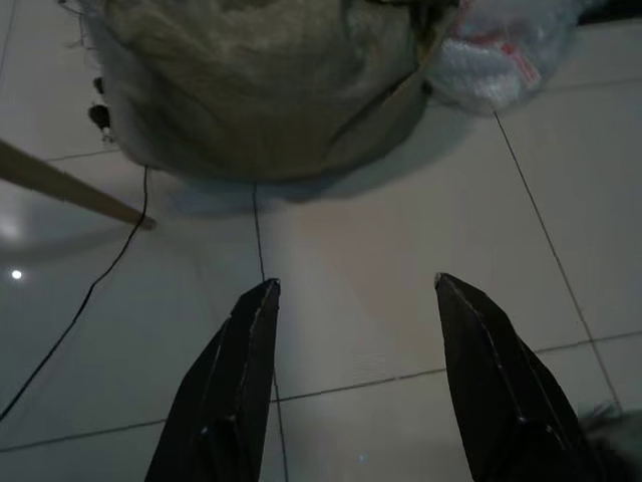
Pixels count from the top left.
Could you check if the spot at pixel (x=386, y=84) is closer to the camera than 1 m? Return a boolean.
true
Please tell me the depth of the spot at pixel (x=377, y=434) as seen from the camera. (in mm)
717 mm
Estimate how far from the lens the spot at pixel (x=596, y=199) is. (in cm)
90.3 cm
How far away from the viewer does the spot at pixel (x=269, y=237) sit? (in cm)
89.1 cm
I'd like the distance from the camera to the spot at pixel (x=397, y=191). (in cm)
92.2 cm
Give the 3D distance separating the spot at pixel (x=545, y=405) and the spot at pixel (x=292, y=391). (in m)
0.730 m
